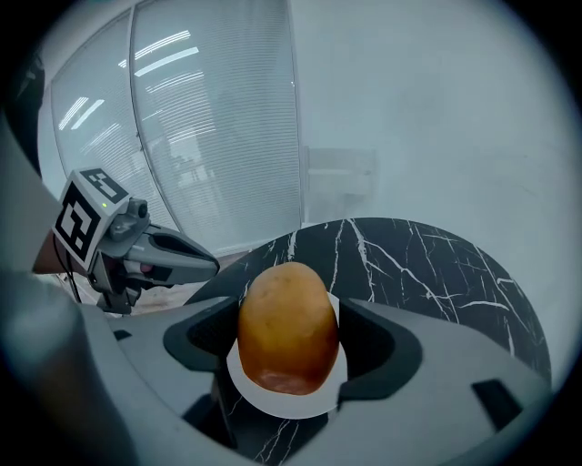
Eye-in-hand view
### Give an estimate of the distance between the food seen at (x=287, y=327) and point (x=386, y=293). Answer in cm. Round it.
18 centimeters

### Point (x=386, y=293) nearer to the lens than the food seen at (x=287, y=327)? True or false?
false

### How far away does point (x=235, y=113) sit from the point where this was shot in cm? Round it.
69 centimeters

